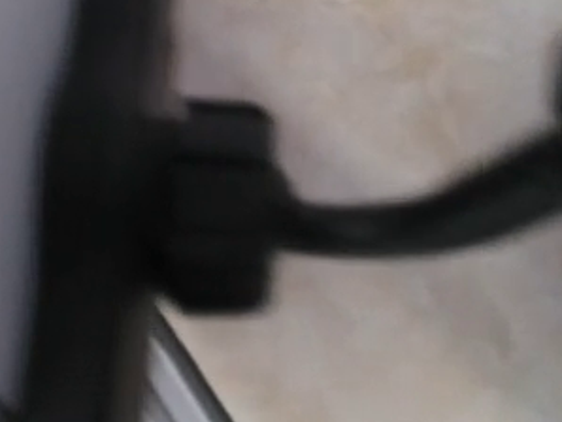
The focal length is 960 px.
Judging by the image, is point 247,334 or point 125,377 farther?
point 247,334

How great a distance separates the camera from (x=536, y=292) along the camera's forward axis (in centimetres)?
25.6

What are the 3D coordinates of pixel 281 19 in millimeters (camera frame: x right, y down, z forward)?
(1, -73, 361)

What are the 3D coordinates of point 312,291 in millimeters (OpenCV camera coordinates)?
(10, 26, 308)

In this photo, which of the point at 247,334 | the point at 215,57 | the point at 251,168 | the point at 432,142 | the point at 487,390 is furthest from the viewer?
the point at 215,57

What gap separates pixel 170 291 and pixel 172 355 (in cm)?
22.6

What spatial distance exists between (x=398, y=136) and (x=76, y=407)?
0.719 feet

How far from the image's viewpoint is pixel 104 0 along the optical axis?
4.85 inches

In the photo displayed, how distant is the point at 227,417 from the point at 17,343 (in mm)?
221

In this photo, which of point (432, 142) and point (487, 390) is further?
point (432, 142)

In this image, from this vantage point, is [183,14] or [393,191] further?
[183,14]

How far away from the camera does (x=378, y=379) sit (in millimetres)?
279

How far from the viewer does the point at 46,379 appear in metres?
0.100

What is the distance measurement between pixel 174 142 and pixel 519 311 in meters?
0.164

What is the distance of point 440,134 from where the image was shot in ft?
0.966

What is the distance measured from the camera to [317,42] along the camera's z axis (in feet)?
1.130

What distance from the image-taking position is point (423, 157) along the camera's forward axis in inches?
11.65

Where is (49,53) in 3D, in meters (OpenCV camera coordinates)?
(-0.026, -0.018, 0.107)

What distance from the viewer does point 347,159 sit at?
1.037 feet

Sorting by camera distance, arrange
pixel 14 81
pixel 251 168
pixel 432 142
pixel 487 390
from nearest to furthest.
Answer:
pixel 14 81 → pixel 251 168 → pixel 487 390 → pixel 432 142

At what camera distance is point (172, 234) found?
0.112m

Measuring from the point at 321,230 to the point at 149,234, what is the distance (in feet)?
0.077
